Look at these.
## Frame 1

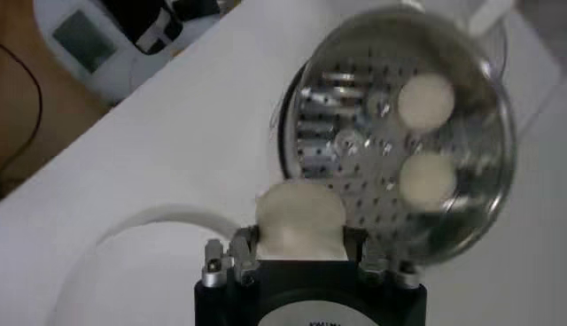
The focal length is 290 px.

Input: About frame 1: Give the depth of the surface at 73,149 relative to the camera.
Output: Roughly 44.1 centimetres.
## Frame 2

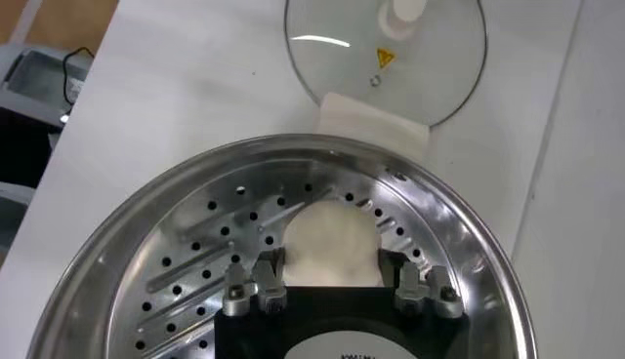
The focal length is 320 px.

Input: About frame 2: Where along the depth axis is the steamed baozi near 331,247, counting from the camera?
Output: Roughly 22.2 centimetres.
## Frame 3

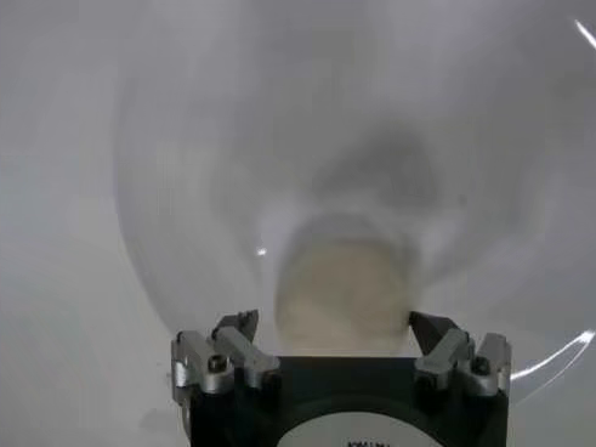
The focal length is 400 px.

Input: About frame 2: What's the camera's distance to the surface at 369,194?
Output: Roughly 26.2 centimetres.
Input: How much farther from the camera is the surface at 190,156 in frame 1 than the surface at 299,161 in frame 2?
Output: 22.4 centimetres.
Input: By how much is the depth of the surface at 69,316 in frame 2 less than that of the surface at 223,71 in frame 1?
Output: 32.1 centimetres.
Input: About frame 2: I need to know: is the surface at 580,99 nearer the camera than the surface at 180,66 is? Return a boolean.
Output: False
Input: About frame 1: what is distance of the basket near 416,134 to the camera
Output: Roughly 41.2 centimetres.
